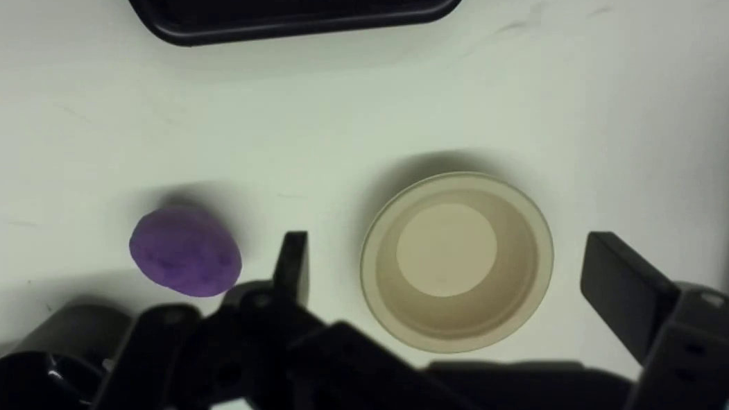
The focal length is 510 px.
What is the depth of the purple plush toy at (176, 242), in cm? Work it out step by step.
Actual span: about 8.4 cm
Endpoints: (136, 225), (240, 269)
Span in the image = sqrt((240 - 136)^2 + (269 - 225)^2) = 113 px
Depth = focal length * actual span / span in the image = 510 * 8.4 / 113 = 37.9 cm
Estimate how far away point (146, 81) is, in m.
0.396
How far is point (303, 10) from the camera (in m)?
0.382
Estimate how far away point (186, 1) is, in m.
0.380
